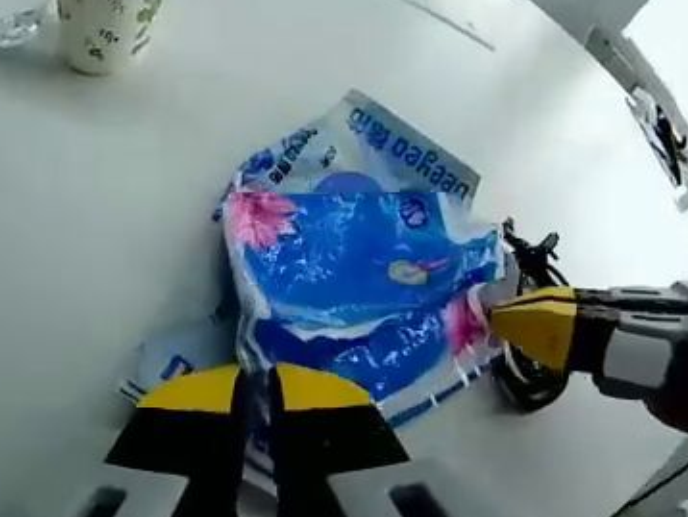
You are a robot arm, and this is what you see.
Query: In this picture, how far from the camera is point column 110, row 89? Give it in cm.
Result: 17.2 cm
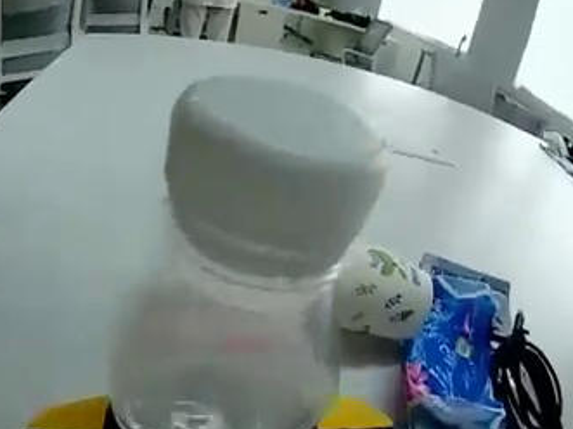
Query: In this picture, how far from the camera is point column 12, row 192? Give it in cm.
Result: 26.1 cm
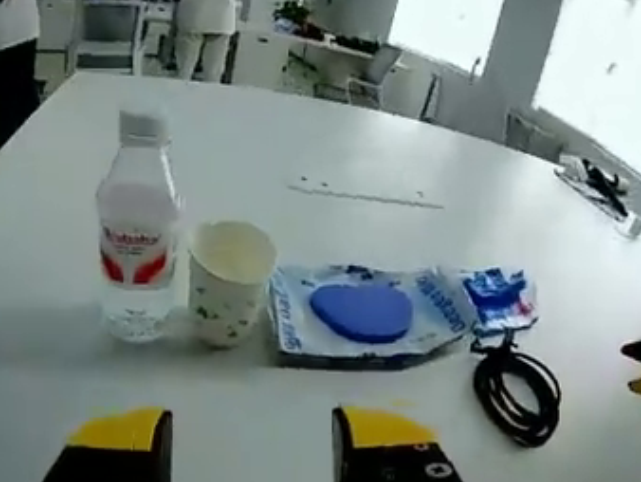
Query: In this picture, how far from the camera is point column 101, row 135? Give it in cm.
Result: 56.4 cm
